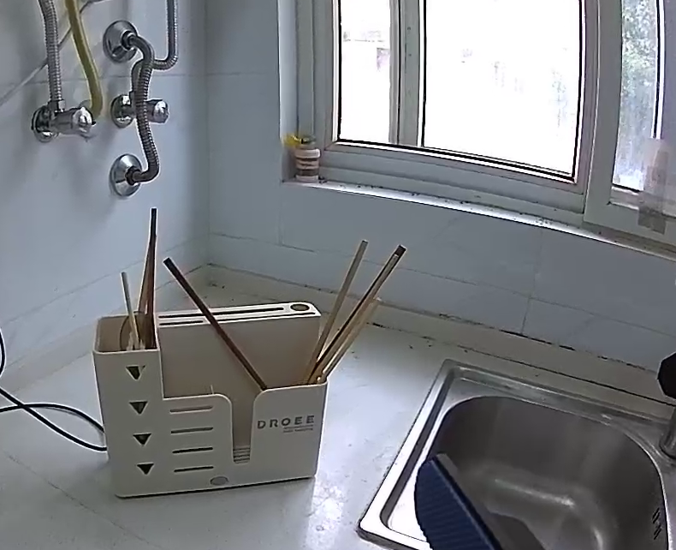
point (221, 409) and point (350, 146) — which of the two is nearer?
point (221, 409)

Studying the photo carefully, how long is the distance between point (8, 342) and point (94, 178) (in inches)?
10.36

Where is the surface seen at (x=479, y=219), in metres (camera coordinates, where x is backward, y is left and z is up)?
(-0.801, -0.223, 0.087)

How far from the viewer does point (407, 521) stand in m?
0.485

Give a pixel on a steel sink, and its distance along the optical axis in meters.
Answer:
(555, 484), 0.665 meters

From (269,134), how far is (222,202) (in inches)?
6.45

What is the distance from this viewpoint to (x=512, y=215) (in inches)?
31.46

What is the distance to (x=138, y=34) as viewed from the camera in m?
0.699

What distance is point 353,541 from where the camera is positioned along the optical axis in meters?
0.450

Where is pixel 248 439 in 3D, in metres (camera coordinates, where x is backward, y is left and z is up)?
(-0.512, 0.087, -0.166)

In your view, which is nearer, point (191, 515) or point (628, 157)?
point (191, 515)

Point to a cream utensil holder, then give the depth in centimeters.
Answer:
(213, 414), 45.4 centimeters

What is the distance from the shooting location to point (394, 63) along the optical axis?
871 millimetres

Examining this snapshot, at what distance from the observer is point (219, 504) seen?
475mm

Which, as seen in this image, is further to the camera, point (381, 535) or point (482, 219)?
point (482, 219)

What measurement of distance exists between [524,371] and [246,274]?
532mm

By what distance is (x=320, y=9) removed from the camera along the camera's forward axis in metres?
0.845

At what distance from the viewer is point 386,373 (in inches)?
29.60

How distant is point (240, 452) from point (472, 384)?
38.9 cm
